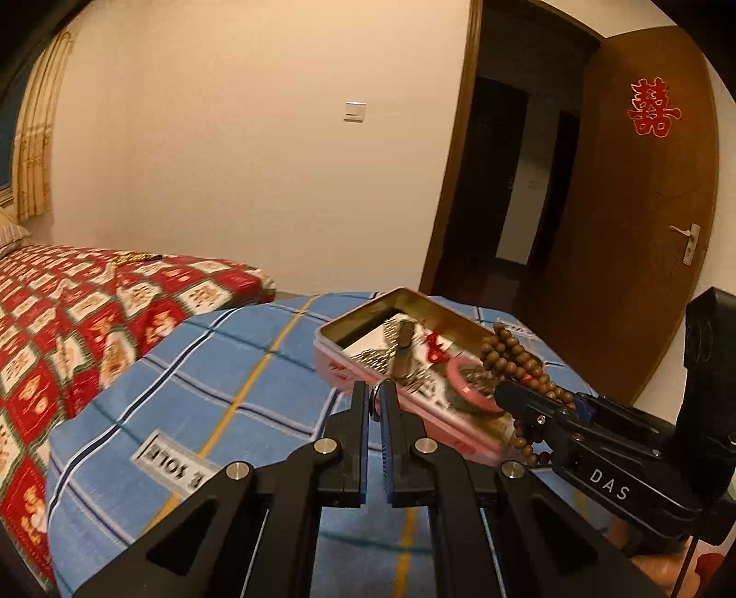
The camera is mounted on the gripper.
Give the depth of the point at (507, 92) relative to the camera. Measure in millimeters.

1891 millimeters

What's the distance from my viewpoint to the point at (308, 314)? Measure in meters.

0.339 meters

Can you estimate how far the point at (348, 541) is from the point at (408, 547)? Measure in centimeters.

3.9 centimeters

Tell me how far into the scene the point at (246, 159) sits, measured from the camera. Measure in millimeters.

1082 millimeters

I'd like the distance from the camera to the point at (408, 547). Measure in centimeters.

13.5 centimeters

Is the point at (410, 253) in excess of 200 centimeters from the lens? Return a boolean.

false

